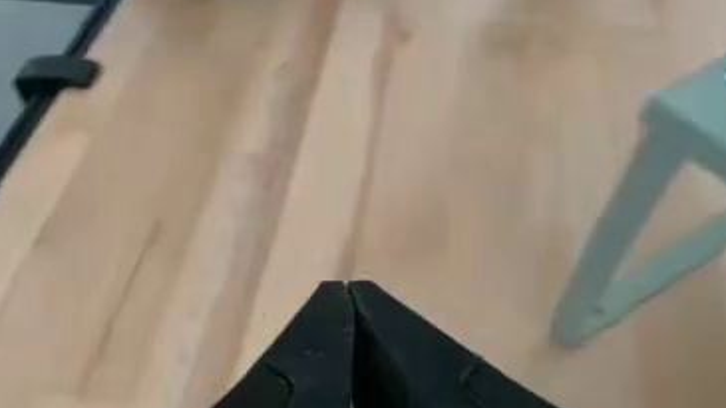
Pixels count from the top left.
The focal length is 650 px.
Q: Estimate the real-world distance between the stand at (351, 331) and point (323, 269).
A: Somewhere around 26.6 centimeters.
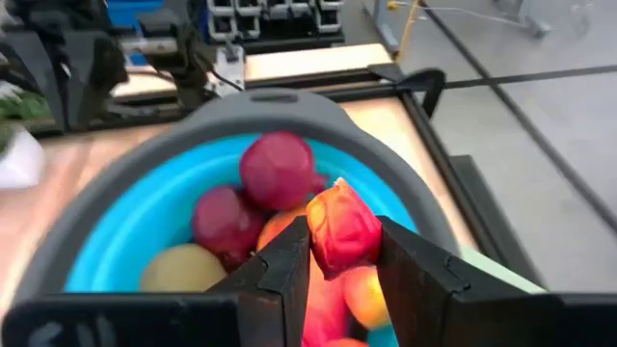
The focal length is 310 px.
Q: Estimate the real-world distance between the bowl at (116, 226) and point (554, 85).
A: Somewhere around 256.2 centimeters.
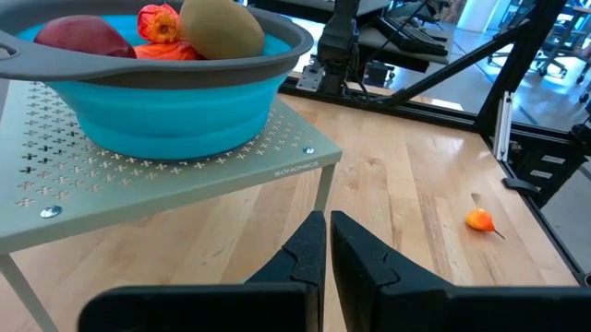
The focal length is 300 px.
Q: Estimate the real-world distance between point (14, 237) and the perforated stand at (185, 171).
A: Somewhere around 9.1 centimeters.
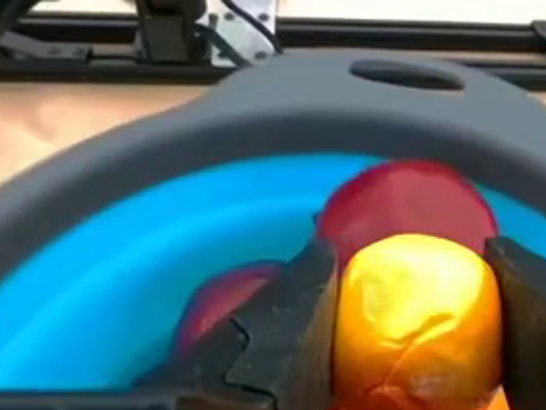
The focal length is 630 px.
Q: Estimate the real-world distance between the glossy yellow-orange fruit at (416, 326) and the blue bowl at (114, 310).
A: Somewhere around 10.1 centimeters.
